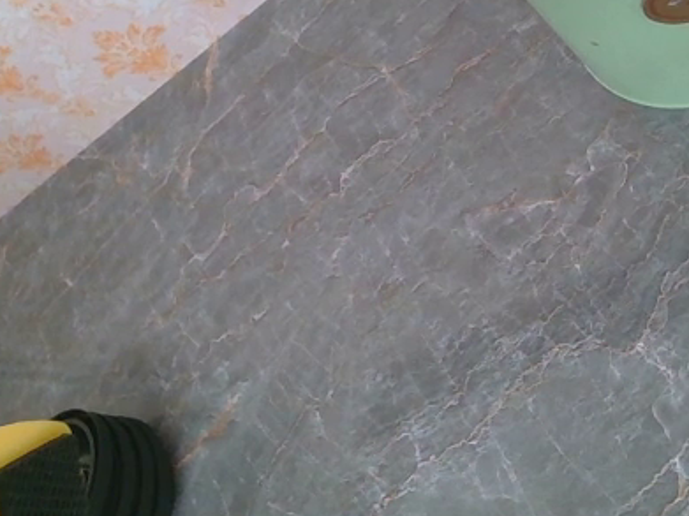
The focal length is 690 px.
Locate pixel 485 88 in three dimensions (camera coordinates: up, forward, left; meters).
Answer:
(0.084, 0.332, -0.070)

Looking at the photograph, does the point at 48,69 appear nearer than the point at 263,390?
No

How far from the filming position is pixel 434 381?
12.78 inches

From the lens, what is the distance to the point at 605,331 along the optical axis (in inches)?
10.90

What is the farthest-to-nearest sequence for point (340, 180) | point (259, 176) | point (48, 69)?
1. point (48, 69)
2. point (259, 176)
3. point (340, 180)

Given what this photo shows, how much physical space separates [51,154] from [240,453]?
0.992 feet

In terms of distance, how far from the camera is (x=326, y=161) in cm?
39.2

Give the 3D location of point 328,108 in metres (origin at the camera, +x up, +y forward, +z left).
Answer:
(0.087, 0.399, 0.009)

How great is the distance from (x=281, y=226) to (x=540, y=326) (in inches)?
6.73

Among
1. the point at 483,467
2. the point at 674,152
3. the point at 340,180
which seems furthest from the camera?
the point at 340,180

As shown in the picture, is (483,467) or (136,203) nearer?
(483,467)

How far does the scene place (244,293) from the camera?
41.6 centimetres

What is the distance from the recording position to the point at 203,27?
1.529 feet

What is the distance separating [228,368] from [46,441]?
1.065 feet

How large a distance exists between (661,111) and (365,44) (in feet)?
0.583

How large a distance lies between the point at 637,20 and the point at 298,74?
24.8 cm

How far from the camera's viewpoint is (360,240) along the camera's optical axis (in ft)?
1.202

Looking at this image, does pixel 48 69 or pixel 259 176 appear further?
pixel 48 69

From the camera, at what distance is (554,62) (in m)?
0.310

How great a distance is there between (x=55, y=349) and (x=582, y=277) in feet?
1.307

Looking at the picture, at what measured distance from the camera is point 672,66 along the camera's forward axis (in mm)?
236

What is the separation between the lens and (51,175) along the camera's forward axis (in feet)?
1.910

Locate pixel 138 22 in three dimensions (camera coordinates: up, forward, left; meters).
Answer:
(0.154, 0.451, 0.134)
